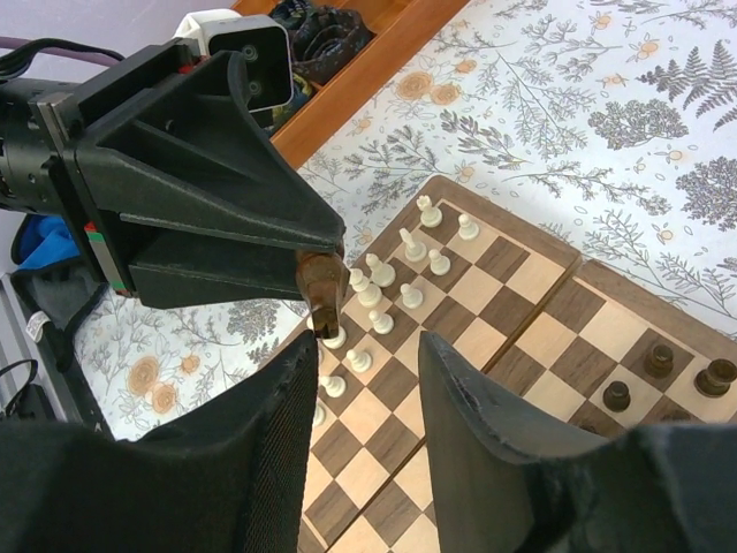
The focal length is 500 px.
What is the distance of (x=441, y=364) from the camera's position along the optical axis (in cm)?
11.2

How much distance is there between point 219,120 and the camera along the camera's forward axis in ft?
0.626

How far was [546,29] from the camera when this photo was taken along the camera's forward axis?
49.3cm

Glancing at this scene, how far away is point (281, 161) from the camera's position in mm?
174

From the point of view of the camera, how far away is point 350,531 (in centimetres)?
32.5

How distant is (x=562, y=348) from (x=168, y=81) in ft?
0.900

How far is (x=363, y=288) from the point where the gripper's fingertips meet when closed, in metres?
0.226

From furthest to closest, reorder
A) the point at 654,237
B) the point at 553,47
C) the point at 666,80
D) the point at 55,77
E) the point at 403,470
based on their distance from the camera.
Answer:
the point at 55,77
the point at 553,47
the point at 666,80
the point at 654,237
the point at 403,470

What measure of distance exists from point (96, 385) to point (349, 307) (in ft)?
0.967

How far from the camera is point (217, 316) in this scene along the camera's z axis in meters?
0.485

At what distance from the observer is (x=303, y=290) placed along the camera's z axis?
5.91 inches

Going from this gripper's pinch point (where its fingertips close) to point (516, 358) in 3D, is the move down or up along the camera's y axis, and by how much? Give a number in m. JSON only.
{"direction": "down", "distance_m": 0.036}

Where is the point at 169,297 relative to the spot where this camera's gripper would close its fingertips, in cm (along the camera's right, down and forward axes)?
(-7.4, -1.2, 3.6)

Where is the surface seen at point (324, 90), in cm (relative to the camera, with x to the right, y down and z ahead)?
(-4.4, -18.6, 49.9)

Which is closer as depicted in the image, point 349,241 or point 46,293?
point 349,241

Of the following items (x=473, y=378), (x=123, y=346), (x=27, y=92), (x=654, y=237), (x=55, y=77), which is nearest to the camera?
(x=473, y=378)

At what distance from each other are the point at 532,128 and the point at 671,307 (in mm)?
207

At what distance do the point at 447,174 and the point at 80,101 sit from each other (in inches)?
13.48

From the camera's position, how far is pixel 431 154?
475mm

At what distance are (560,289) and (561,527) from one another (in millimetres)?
320

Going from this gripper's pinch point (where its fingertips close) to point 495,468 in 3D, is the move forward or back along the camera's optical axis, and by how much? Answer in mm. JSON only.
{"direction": "back", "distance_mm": 92}

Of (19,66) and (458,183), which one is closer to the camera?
(19,66)

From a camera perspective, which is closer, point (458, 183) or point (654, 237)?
point (654, 237)

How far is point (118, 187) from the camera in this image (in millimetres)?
154

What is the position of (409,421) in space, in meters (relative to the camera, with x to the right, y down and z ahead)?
(0.028, 0.100, 0.343)

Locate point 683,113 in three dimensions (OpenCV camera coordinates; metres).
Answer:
(0.254, -0.131, 0.397)

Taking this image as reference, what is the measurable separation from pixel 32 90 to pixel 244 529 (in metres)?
0.200
